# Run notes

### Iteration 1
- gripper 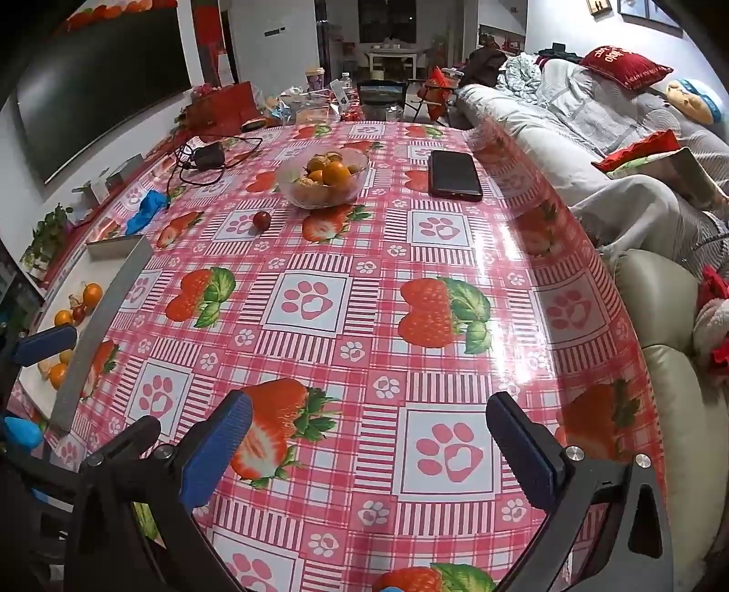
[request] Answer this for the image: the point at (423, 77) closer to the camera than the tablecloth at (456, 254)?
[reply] No.
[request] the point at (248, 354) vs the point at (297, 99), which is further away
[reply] The point at (297, 99).
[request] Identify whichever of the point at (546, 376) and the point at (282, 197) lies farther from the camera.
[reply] The point at (282, 197).
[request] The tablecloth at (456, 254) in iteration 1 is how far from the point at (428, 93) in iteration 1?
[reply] 234.0 cm.

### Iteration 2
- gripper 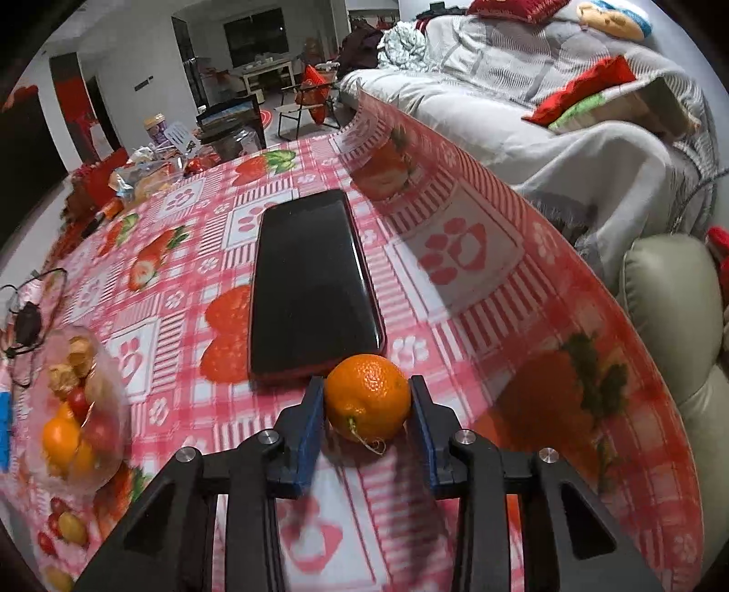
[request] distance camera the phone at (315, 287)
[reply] 16.3 cm.
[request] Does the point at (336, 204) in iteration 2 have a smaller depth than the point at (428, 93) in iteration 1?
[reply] Yes.
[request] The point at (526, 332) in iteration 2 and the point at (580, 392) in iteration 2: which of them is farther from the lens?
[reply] The point at (526, 332) in iteration 2.
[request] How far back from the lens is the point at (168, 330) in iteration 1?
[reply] 24.0 cm.
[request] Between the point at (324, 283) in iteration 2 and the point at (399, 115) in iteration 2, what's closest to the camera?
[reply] The point at (324, 283) in iteration 2.
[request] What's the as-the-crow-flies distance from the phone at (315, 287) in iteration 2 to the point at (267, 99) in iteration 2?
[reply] 502.1 cm.
